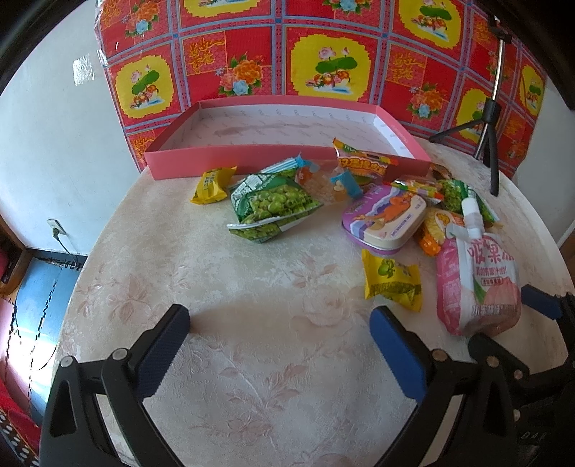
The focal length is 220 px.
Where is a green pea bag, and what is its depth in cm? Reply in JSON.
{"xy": [268, 203], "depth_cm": 13.3}
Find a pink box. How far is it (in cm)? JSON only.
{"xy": [250, 133], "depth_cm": 24.5}
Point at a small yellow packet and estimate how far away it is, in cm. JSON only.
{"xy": [390, 279], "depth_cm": 10.8}
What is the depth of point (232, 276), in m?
0.128
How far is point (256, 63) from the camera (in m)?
0.230
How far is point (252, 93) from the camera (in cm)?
26.9
